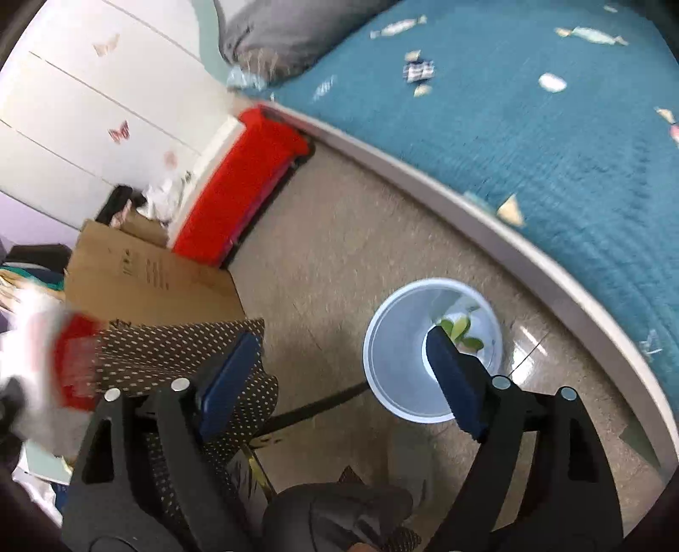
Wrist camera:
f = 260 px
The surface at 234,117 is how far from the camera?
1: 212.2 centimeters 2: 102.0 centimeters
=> 2
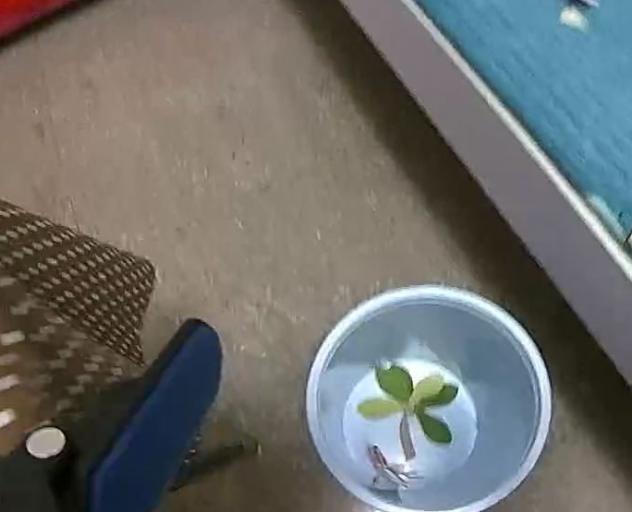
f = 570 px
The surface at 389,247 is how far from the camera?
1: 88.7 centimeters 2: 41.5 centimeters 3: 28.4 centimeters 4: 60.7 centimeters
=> 1
